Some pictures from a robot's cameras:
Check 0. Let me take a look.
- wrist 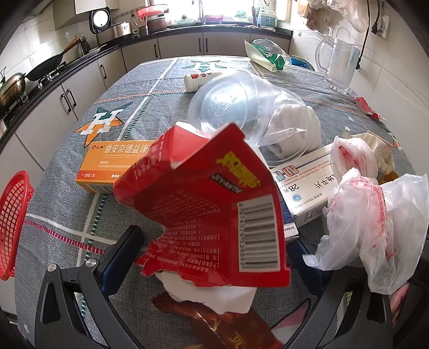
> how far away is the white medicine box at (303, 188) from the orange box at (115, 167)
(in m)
about 0.14 meters
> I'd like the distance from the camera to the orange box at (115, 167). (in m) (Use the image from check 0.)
about 0.12 meters
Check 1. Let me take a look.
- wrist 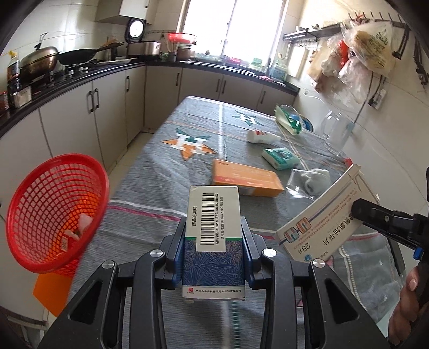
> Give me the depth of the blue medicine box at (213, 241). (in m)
about 0.09 meters
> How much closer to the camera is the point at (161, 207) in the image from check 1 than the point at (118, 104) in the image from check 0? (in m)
0.04 meters
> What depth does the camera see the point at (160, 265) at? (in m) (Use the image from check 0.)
about 0.08 meters
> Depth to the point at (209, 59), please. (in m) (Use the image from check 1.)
about 1.53 meters
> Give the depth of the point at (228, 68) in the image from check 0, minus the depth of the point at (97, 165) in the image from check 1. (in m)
0.11 meters
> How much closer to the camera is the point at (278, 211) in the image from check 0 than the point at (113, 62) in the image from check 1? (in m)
0.80 meters
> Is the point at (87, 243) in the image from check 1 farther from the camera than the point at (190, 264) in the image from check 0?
yep
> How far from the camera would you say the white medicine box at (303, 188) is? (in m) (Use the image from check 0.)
about 0.10 meters
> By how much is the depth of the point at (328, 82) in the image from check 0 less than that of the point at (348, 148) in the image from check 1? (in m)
0.33 meters
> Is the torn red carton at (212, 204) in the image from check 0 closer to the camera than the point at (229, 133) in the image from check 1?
yep
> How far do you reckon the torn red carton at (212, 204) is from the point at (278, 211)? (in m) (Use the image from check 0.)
about 0.03 meters
